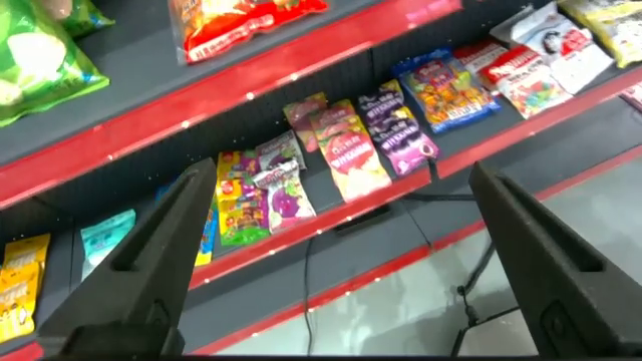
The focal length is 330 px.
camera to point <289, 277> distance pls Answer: About 106.8 cm.
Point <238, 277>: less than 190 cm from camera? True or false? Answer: True.
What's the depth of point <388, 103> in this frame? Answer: About 81.5 cm.
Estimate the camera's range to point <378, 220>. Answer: About 110.9 cm.
